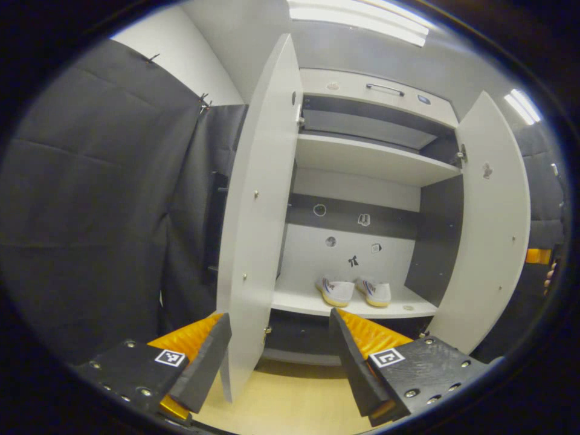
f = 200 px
Prompt: Which object, point (161, 227) or point (259, 274), has more distance to the camera?
(1) point (161, 227) (2) point (259, 274)
Response: (1)

Prompt: Tell me how far into the scene point (327, 292) sits, measured from the camera.
(1) 6 inches (2) 4 inches (3) 11 inches (4) 19 inches
Response: (4)

Prompt: What's the spatial distance between point (327, 292) and point (248, 307)?
(1) 12 inches (2) 20 inches (3) 34 inches
Response: (1)

Prompt: Please compare point (246, 200) and point (248, 307) and say which is nearer to the camera.
(1) point (248, 307) (2) point (246, 200)
Response: (2)

Prompt: Can you tell how far point (223, 277) is from the camera?
(1) 7 inches (2) 10 inches
Response: (1)

Prompt: Say how far point (161, 227) is from point (160, 304).
(1) 42 inches (2) 86 inches (3) 20 inches
Response: (3)

Prompt: Estimate the real-world distance between point (223, 277) and point (246, 200). Give it in inches.
Response: 3 inches

Prompt: Are the camera and point (160, 304) separated by more than 20 inches?
(1) No (2) Yes
Response: (2)

